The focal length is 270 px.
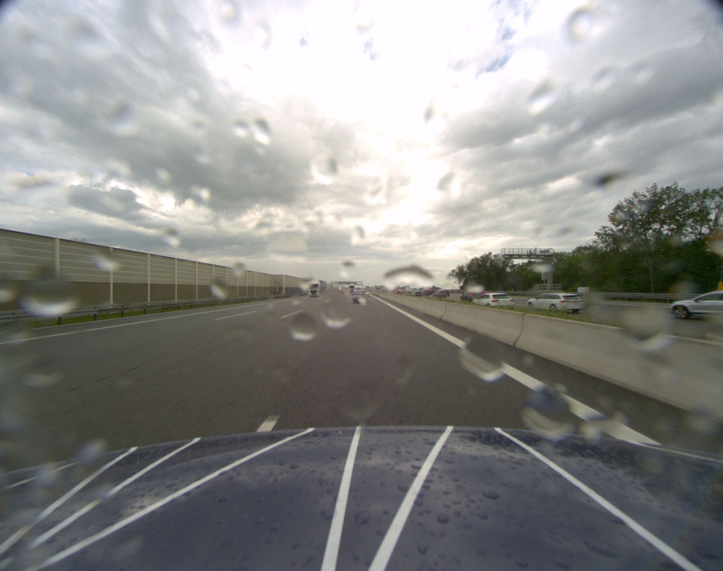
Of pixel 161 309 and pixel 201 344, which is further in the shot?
pixel 161 309

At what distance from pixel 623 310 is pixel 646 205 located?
44.1 m

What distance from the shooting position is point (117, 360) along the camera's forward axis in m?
6.81

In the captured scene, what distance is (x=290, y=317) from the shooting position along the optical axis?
16.3 m

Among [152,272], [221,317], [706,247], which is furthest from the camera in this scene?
[706,247]

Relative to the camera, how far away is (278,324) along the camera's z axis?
13120 millimetres

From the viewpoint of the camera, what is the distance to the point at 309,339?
898 centimetres

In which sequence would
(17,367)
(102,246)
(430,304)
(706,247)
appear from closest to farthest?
(17,367) → (430,304) → (102,246) → (706,247)

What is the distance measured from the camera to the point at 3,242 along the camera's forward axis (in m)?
16.1

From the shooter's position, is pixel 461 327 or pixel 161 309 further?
pixel 161 309

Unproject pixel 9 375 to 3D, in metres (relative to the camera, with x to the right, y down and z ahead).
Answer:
(-7.68, 1.96, 5.76)

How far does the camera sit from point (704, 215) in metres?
43.2

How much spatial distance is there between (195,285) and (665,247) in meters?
81.1

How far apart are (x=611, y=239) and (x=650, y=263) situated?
25.0 feet

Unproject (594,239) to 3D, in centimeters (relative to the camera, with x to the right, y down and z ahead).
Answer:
(5102, -994, 6009)

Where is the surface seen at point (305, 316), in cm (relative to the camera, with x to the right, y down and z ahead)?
(-347, 194, 1646)

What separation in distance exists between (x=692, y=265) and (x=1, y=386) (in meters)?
77.1

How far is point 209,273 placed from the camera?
1494 inches

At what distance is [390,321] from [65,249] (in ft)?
79.5

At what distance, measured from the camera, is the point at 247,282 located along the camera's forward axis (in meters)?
50.7

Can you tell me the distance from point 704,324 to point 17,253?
38.7 m

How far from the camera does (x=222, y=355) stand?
7.03 meters

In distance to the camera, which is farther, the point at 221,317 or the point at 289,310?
the point at 289,310
